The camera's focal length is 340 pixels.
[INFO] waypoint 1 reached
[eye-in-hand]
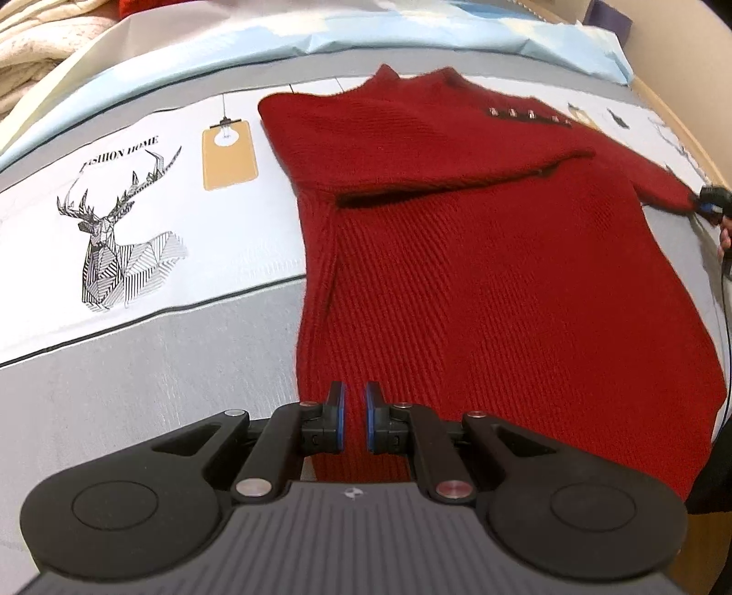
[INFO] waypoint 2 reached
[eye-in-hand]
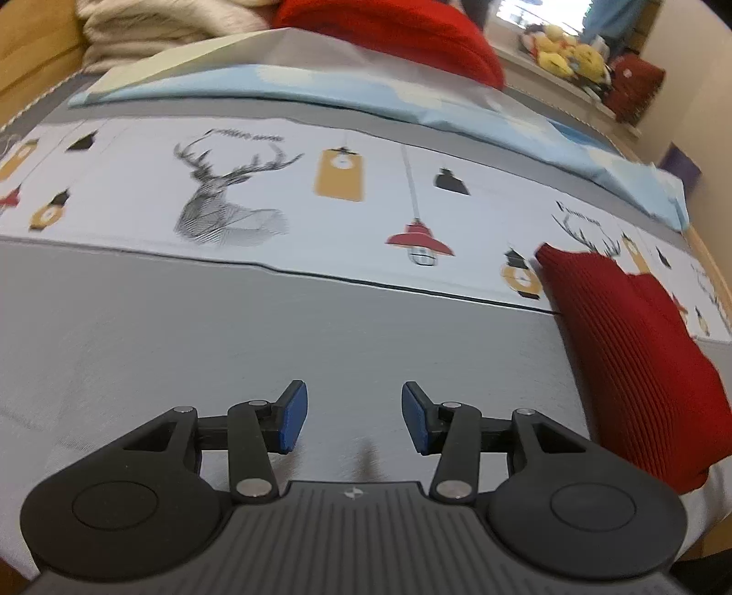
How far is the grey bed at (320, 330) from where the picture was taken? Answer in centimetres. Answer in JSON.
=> {"answer_cm": 29.5}
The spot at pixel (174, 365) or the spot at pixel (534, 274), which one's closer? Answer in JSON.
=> {"answer": "spot at pixel (174, 365)"}
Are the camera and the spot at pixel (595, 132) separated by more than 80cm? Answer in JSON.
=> {"answer": true}
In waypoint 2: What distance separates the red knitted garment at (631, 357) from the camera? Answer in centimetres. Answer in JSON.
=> {"answer_cm": 25.7}
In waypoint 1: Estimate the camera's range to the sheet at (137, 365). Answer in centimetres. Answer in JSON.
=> {"answer_cm": 23.4}
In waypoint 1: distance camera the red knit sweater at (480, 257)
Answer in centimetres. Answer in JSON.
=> {"answer_cm": 26.4}
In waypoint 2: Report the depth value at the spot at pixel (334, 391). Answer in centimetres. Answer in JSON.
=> {"answer_cm": 26.6}
